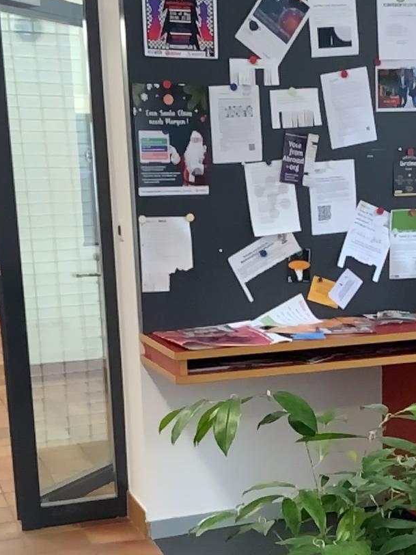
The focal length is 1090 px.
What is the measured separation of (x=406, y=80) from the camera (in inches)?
186

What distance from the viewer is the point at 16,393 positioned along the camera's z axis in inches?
187

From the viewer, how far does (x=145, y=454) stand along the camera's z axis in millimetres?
4595

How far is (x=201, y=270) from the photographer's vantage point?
4.57m

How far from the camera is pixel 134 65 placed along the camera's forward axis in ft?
14.4

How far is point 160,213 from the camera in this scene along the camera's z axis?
14.8ft
